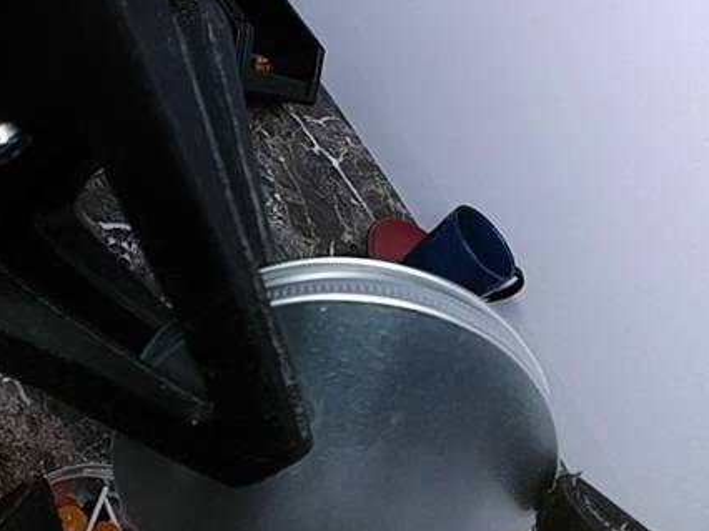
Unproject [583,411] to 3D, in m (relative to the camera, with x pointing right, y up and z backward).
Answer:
(0.265, -0.170, -0.611)

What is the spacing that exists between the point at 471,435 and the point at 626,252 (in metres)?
0.550

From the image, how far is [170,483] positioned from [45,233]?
50mm

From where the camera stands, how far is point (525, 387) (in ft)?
0.304

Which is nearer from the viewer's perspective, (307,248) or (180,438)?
(180,438)

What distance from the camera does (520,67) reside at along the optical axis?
617 millimetres

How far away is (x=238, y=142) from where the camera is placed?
92mm

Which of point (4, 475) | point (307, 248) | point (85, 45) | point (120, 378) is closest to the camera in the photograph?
point (85, 45)

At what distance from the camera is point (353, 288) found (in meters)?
0.085

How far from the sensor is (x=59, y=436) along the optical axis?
0.276m

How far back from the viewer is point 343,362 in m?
0.087

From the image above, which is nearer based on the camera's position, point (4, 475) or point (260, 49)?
point (4, 475)

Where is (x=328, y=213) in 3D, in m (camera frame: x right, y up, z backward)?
(-0.026, 0.052, -0.577)

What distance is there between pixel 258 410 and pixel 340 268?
2.5 centimetres

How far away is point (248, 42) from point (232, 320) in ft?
1.720

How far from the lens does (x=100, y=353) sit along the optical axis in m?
0.081

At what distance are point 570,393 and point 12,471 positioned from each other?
0.567 m

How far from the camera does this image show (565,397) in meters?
0.623

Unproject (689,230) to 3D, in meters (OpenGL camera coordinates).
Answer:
(0.352, 0.031, -0.527)

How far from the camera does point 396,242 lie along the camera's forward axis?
602mm

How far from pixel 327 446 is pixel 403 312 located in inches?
1.07

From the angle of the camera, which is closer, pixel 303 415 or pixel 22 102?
pixel 22 102

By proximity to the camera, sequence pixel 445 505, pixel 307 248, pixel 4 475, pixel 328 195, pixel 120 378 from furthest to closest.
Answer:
pixel 328 195 > pixel 307 248 > pixel 4 475 > pixel 445 505 > pixel 120 378
